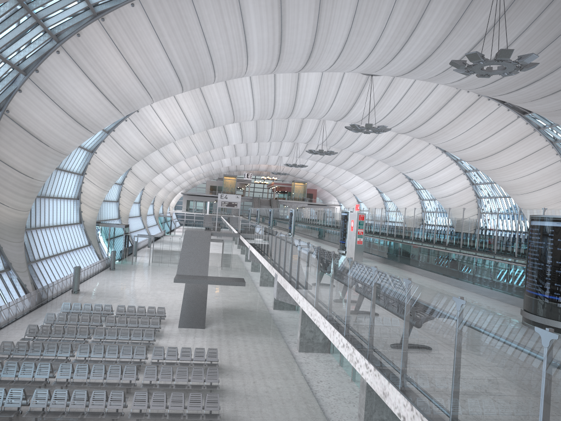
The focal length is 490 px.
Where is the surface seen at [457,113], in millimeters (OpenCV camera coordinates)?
(16969, -9258, 46518)

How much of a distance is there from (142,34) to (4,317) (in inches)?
620

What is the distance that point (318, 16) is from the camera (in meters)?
26.2

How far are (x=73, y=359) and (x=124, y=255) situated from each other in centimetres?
3212

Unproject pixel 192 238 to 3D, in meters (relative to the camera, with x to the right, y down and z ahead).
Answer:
(-5.51, 1.72, 30.27)

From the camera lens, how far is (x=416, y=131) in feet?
169

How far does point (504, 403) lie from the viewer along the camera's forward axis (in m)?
3.00

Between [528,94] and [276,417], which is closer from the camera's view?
[276,417]

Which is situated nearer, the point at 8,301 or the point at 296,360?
the point at 296,360

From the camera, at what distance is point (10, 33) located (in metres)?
20.3

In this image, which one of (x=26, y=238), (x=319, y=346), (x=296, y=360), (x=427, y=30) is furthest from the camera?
(x=26, y=238)

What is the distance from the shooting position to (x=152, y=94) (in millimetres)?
29439

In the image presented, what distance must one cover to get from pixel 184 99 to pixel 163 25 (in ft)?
59.5

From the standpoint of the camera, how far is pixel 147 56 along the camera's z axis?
2590 cm

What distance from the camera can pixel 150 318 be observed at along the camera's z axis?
1028 inches

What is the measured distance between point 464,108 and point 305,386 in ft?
117

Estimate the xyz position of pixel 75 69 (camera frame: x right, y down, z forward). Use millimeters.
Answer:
(-10449, -7176, 24808)

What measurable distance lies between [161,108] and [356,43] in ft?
66.5

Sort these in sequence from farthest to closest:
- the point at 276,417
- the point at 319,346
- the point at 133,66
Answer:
the point at 133,66 → the point at 319,346 → the point at 276,417

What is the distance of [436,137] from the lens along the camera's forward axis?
51341 mm

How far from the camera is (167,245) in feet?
169

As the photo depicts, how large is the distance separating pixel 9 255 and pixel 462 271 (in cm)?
2559

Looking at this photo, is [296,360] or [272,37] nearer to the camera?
[296,360]
